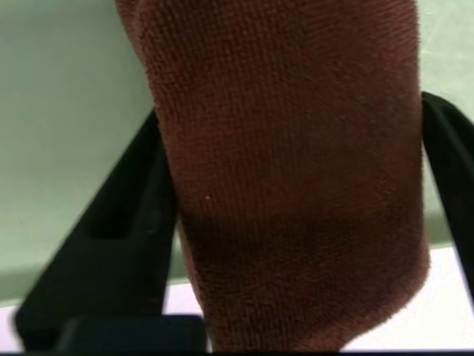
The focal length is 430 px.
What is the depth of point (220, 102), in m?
0.09
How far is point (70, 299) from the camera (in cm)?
7.0
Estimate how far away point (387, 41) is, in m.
0.10
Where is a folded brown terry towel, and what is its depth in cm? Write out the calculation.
Pixel: (283, 112)
Edges: (158, 120), (419, 88)
Size in pixels = √((419 − 158)² + (120 − 88)²) = 263 px
Physical size ≈ 6.1 cm
Distance from the camera = focal length × physical size / size in pixels = 430 × 6.1 / 263 = 10.0 cm
